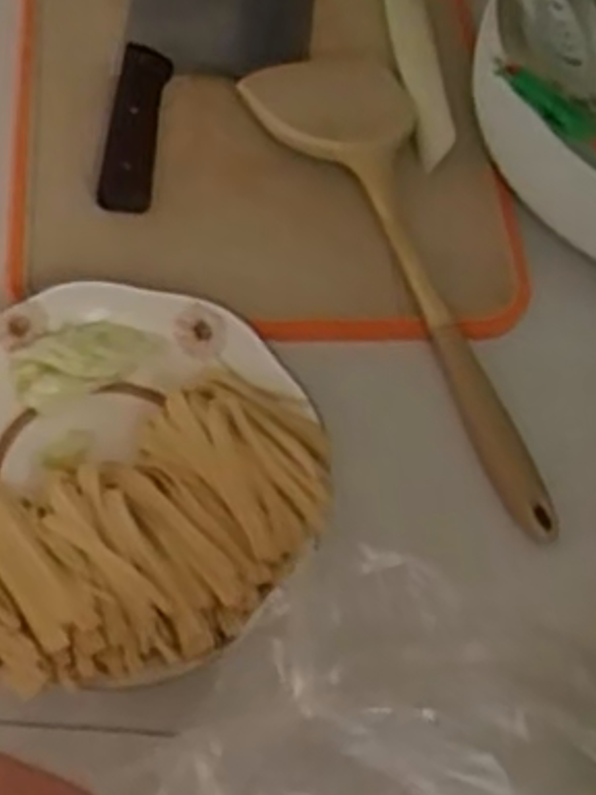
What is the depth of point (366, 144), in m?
0.659
